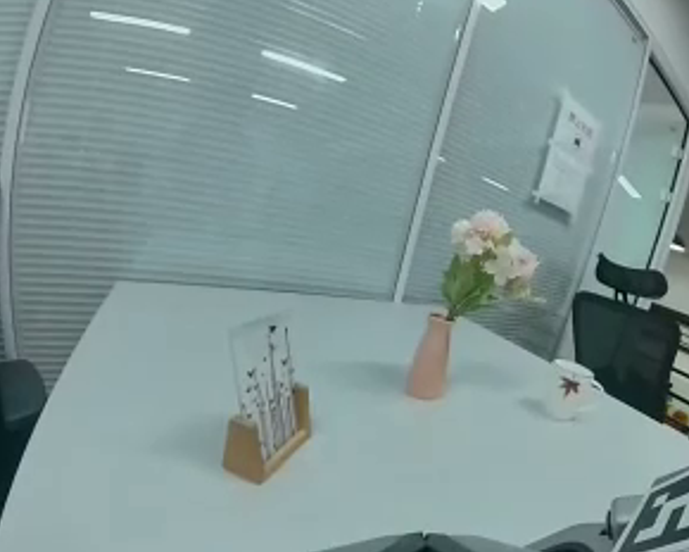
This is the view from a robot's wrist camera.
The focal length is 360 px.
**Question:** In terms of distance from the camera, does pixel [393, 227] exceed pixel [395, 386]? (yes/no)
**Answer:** yes

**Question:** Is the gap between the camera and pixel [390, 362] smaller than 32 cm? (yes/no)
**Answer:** no

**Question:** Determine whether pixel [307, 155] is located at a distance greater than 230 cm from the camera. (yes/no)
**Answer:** no

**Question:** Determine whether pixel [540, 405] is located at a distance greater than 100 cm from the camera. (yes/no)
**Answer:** no

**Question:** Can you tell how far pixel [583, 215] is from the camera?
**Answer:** ~151.9 cm

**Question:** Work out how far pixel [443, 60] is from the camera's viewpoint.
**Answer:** ~107.3 cm

